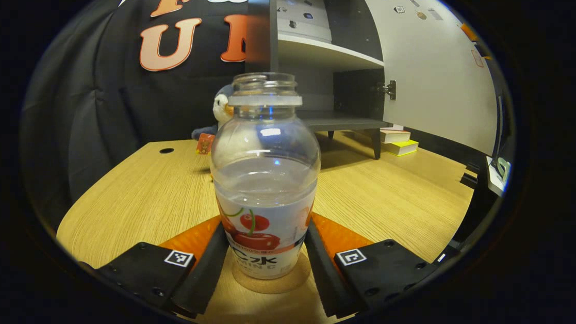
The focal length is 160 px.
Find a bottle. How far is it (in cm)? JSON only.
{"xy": [264, 150], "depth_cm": 8.0}
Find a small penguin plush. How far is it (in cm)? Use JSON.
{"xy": [223, 110], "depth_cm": 31.7}
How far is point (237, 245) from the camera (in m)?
0.095
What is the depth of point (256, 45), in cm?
35.7
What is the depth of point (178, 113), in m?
0.641
